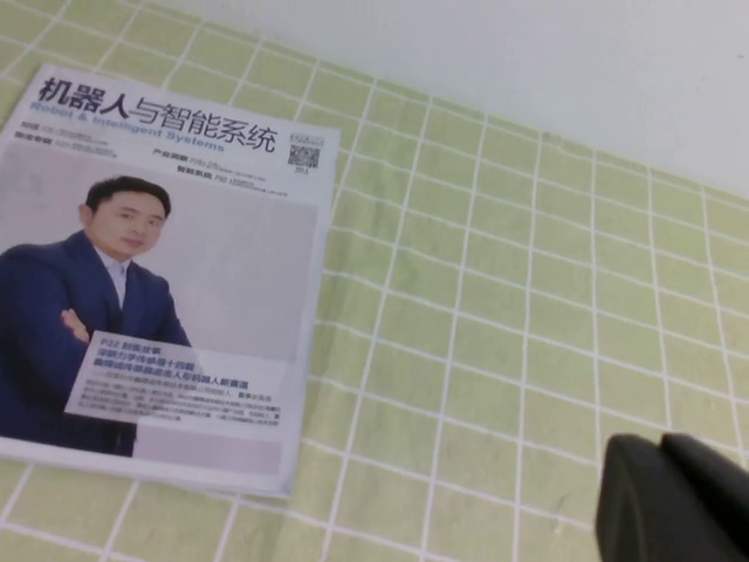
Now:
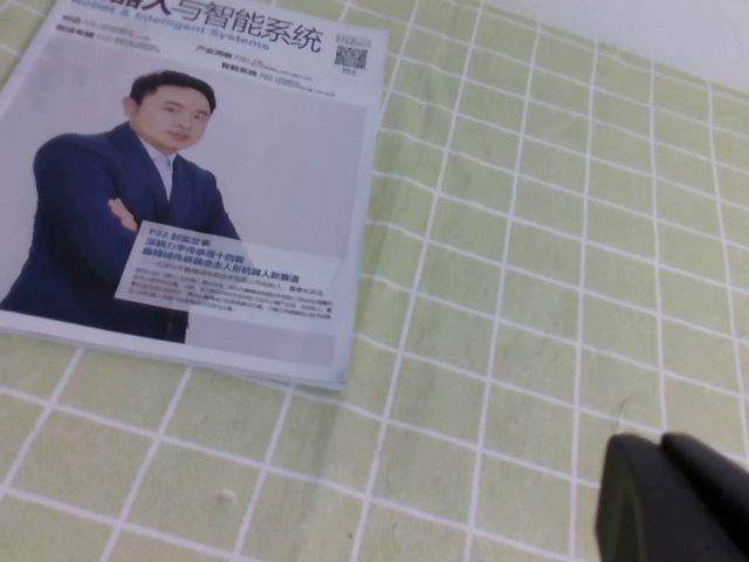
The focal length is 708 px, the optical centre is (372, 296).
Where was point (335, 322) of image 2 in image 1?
[282, 429]
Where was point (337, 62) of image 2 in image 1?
[291, 162]
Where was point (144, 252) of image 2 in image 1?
[95, 363]
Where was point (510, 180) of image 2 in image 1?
[456, 275]
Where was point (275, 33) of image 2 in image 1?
[231, 134]
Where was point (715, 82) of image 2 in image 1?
[654, 169]
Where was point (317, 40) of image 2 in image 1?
[272, 140]
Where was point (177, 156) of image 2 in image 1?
[131, 263]
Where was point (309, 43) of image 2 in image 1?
[264, 143]
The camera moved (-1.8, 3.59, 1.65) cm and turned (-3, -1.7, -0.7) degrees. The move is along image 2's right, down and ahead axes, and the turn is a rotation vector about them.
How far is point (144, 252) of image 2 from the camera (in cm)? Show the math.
Same point in image 1: (95, 363)
Lens distortion: small
Corrected for the turn = (95, 363) rotated by (3, 1.7, 0.7) degrees = (119, 322)
Shift in y = 322 - 252 = 70 px
Pixels from centre = 322 - 296 = 26 px
Depth = (focal length * move down - pixels from centre * move ahead) / shift = (708 * 3.59 - 26 * 1.65) / 70 = (2541.72 - 42.9) / 70 = 2498.82 / 70 = 35.7 cm
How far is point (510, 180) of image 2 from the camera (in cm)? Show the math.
Same point in image 1: (456, 275)
Lens distortion: small
Corrected for the turn = (456, 275) rotated by (3, 1.7, 0.7) degrees = (478, 239)
Shift in y = 239 - 180 = 59 px
Pixels from centre = 239 - 296 = -57 px
Depth = (focal length * move down - pixels from centre * move ahead) / shift = (708 * 3.59 - (-57) * 1.65) / 59 = (2541.72 - (-94.05)) / 59 = 2635.77 / 59 = 44.7 cm
